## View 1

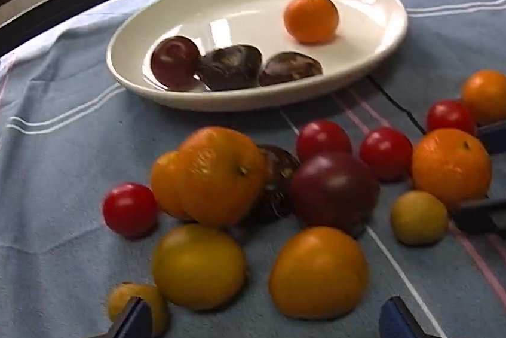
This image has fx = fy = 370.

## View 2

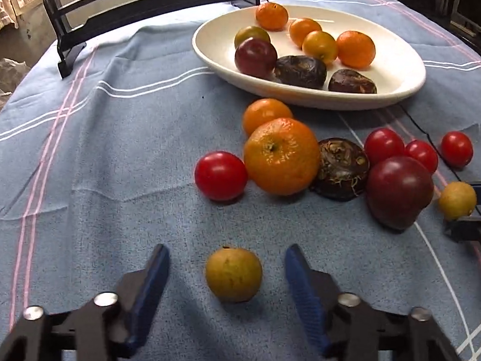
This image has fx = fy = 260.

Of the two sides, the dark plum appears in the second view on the right.
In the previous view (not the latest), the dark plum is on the left.
